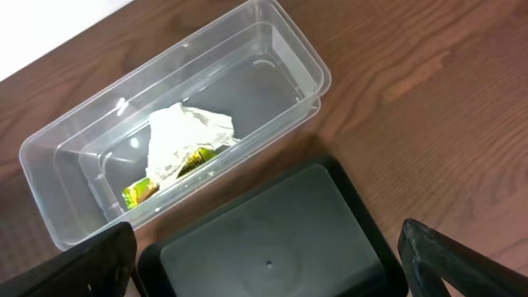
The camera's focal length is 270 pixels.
The remaining forward travel before the fingers are even with the white paper at (186, 135) is 25.2 cm.
For alignment with the black tray bin at (272, 239), the direction of travel is right.
For the fingers to line up with the white paper at (186, 135), the hand should shift 10.0 cm to the left.
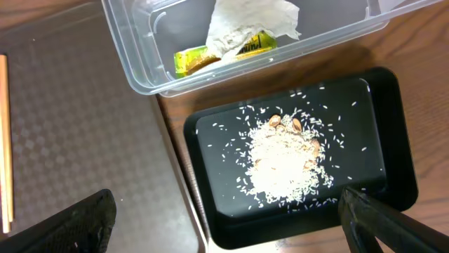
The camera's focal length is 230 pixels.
The remaining forward travel before the fingers are even with the black tray at (365, 112) is 22.7 cm.
For alignment with the green wrapper at (258, 44), the direction of travel is right.
For the fingers to line up with the black tray at (365, 112), the hand should shift 19.9 cm to the right.
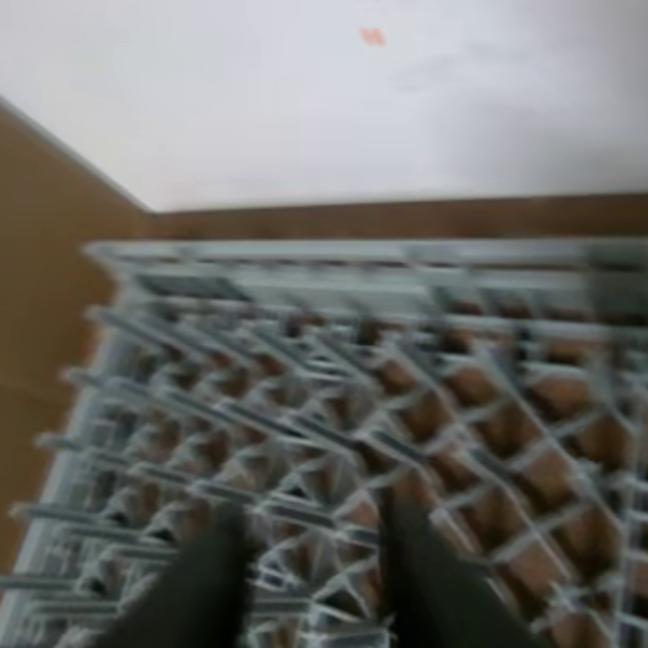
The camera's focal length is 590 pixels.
The remaining forward travel before the fingers are even with the pegs at (522, 402) is 22.7 cm.
For alignment with the pegs at (522, 402), the direction of travel is right.
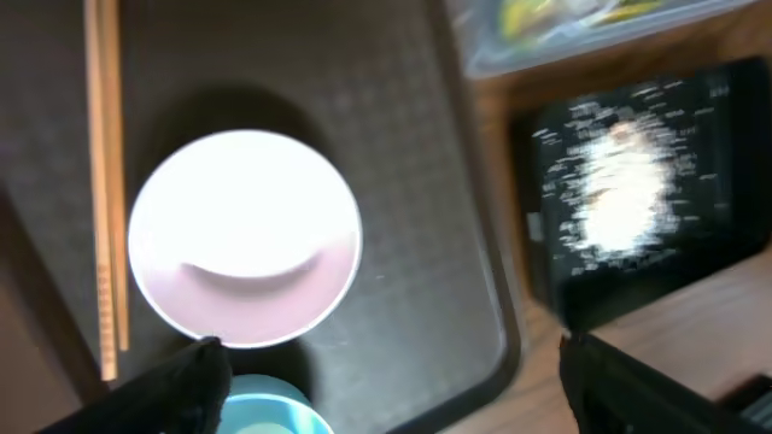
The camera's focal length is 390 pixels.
The remaining forward travel before the fingers are even with the white bowl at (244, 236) is 15.1 cm.
For alignment with the chopsticks, the direction of travel is left.
